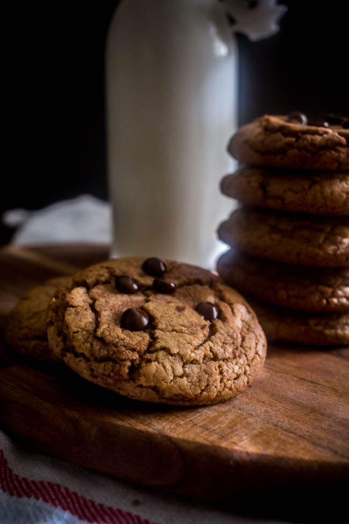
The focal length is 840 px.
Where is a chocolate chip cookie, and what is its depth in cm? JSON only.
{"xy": [157, 331], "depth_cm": 30.1}
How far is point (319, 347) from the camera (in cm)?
35.0
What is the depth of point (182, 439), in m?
0.275
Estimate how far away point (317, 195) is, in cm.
32.6
